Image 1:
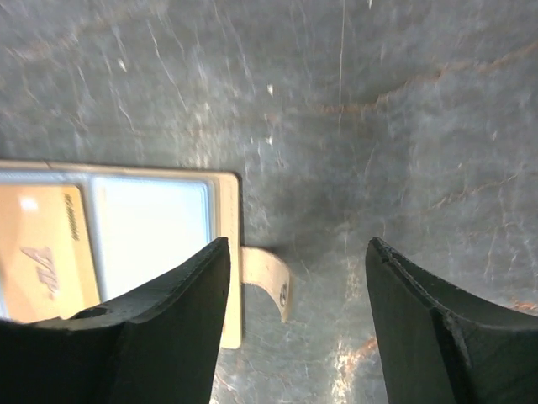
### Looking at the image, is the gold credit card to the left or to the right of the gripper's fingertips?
Left.

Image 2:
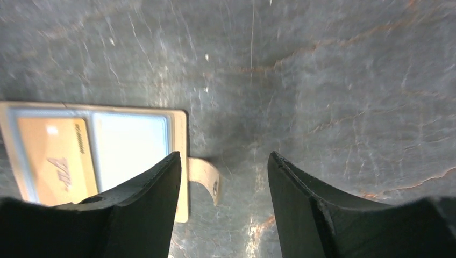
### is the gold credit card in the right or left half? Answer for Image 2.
Left.

